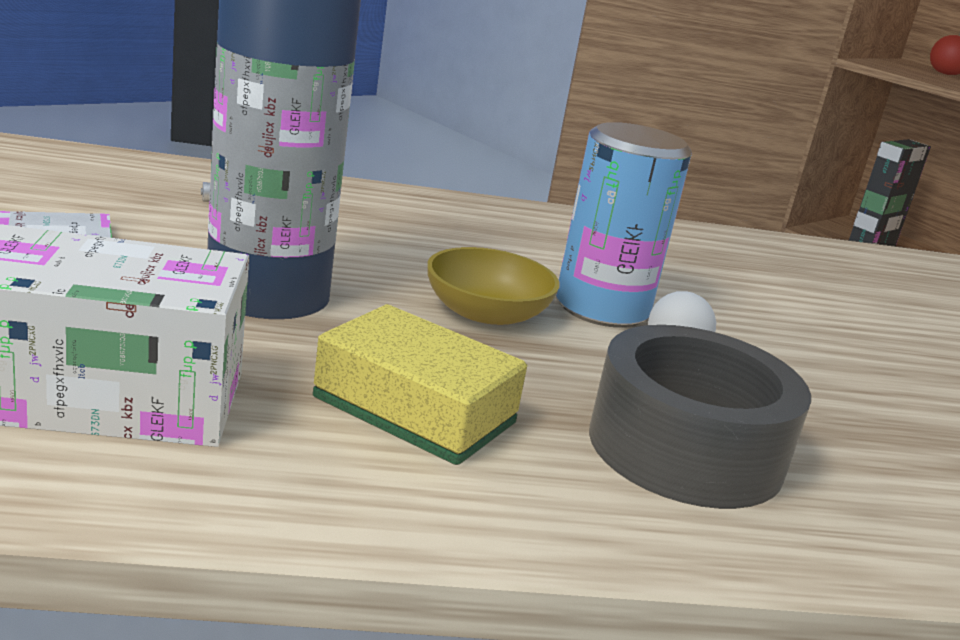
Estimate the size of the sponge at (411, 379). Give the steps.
Physical size: about 10.8 cm
Endpoints: (318, 341), (513, 422)
Size in pixels = sqrt((513 - 318)^2 + (422 - 341)^2) = 211 px
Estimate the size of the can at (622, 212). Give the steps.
Physical size: about 13.2 cm
Endpoints: (595, 323), (644, 126)
Size in pixels = sqrt((644 - 595)^2 + (323 - 126)^2) = 203 px
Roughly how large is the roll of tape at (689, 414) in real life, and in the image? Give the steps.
Physical size: about 10.0 cm
Endpoints: (599, 384), (794, 449)
Size in pixels = sqrt((794 - 599)^2 + (449 - 384)^2) = 206 px
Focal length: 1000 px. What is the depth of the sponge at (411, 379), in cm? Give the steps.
Depth = focal length * physical size / size in pixels = 1000 * 10.8 / 211 = 51.2 cm
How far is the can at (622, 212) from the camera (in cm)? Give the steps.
Depth = focal length * physical size / size in pixels = 1000 * 13.2 / 203 = 65.0 cm
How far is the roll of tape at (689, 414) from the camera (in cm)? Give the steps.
Depth = focal length * physical size / size in pixels = 1000 * 10.0 / 206 = 48.5 cm
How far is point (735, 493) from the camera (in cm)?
48.2
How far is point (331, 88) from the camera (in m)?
0.547
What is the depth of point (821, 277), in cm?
81.9
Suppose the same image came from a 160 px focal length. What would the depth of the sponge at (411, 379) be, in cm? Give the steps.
Depth = focal length * physical size / size in pixels = 160 * 10.8 / 211 = 8.2 cm
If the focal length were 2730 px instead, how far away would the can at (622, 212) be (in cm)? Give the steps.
Depth = focal length * physical size / size in pixels = 2730 * 13.2 / 203 = 177.5 cm
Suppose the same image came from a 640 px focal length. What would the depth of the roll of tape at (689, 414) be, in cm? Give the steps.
Depth = focal length * physical size / size in pixels = 640 * 10.0 / 206 = 31.1 cm
